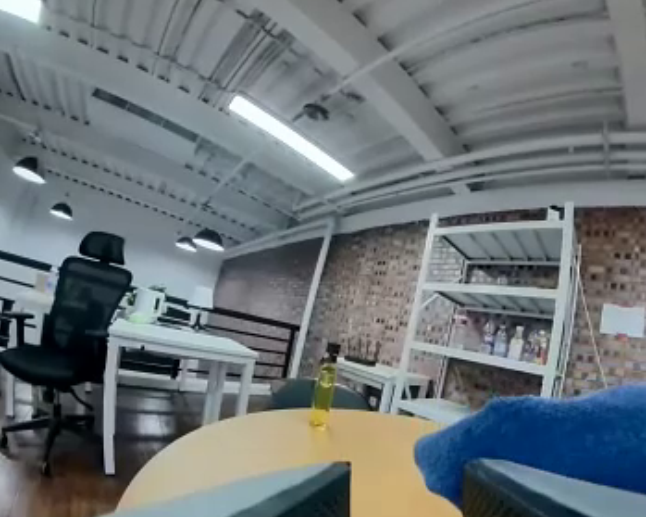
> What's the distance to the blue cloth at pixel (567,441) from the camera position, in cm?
5.6 cm
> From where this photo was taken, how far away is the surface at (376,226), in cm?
351.8 cm
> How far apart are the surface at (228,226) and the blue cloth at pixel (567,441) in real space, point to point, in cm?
618.0 cm
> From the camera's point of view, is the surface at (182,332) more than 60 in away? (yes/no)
Yes
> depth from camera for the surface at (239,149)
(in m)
3.282 m
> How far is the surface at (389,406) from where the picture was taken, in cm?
175.2 cm
